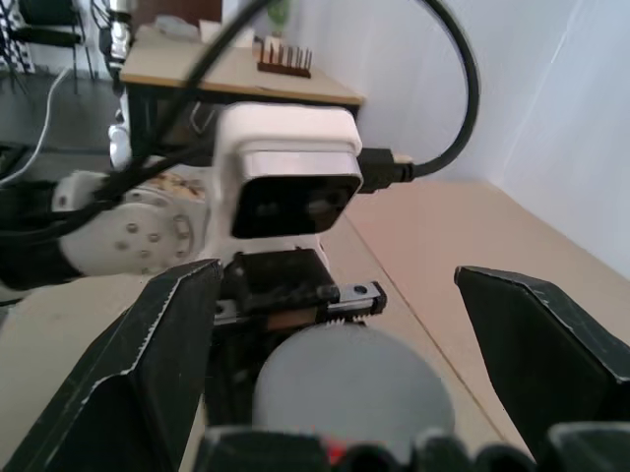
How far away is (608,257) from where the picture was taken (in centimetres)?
60.8

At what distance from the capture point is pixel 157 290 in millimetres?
73

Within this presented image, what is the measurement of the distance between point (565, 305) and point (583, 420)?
19 millimetres

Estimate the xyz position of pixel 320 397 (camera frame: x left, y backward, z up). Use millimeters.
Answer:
(-3, -97, -40)

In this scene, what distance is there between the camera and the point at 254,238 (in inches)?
5.86

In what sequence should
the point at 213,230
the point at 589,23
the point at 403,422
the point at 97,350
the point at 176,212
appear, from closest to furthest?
1. the point at 97,350
2. the point at 403,422
3. the point at 213,230
4. the point at 176,212
5. the point at 589,23

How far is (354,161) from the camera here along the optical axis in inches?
4.87

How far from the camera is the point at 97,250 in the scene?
7.96 inches

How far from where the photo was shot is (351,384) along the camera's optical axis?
0.327 feet

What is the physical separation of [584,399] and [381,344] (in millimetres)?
57

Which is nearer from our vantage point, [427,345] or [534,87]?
[427,345]

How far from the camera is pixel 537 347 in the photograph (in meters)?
0.071

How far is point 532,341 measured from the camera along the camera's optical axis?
7.3 cm

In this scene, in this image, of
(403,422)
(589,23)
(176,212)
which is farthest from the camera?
(589,23)

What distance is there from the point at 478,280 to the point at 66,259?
0.201 meters

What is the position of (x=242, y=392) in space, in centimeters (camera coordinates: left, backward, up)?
(2.3, -13.0, -5.3)

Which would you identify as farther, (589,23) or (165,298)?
(589,23)

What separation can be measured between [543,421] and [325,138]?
90 mm

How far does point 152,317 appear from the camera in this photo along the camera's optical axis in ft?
0.217

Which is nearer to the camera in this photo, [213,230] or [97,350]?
[97,350]

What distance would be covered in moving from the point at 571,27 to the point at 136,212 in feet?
2.570

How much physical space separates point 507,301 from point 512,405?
0.022 m

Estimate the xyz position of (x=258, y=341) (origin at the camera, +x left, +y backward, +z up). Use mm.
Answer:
(19, -140, -38)
